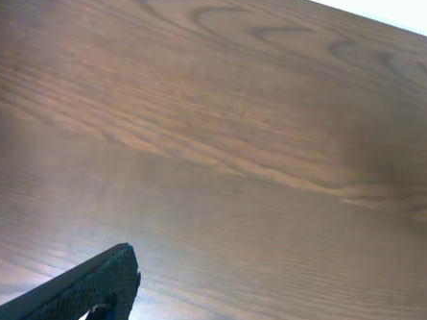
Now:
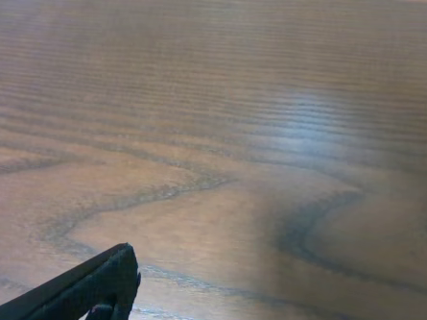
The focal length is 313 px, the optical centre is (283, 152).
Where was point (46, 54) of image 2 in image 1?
[123, 218]
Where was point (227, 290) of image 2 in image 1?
out of view
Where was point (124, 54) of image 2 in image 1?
[172, 225]
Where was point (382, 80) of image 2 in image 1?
[318, 262]
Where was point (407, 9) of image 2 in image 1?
[342, 209]
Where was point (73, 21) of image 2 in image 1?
[138, 192]
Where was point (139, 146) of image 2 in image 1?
[182, 294]
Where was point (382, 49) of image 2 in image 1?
[322, 239]
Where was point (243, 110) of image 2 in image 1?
[240, 275]
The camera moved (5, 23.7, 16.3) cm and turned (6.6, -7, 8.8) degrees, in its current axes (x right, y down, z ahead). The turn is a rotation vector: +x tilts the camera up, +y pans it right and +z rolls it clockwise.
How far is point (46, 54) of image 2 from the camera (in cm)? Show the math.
Match in image 1: (123, 218)
Lens distortion: small
With the camera's turn undone = (123, 218) rotated by (-6.6, 7, -8.8) degrees = (178, 273)
Parallax in y = 273 - 54 = 219 px
Pixels from centre = 273 - 152 = 121 px
Depth = (focal length * move down - pixels from centre * move ahead) / parallax = (313 * 23.7 - 121 * 16.3) / 219 = (7418.1 - 1972.3) / 219 = 5445.8 / 219 = 24.9 cm
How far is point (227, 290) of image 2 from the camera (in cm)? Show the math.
Match in image 1: out of view, so can't triangulate
Estimated depth ~ 17.0 cm
